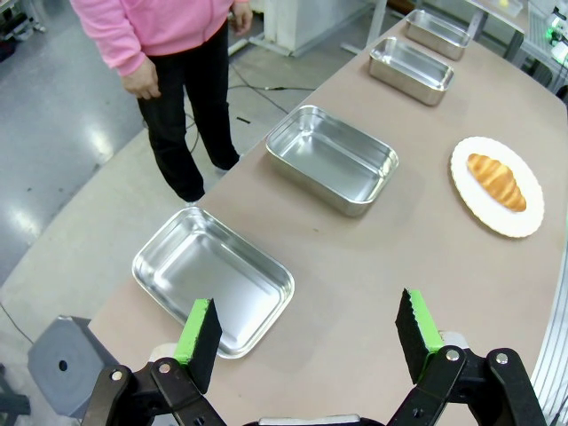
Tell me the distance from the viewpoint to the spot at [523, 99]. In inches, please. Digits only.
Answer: 26.2
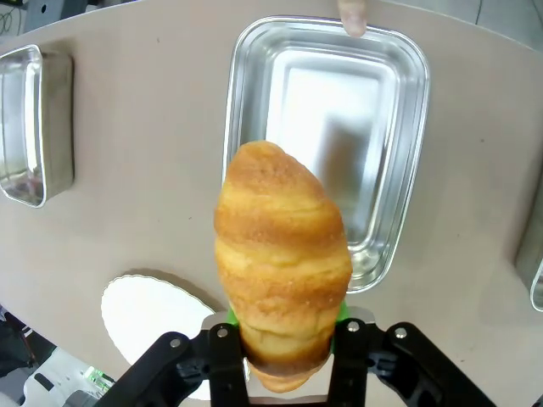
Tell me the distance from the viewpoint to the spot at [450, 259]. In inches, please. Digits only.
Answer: 9.7
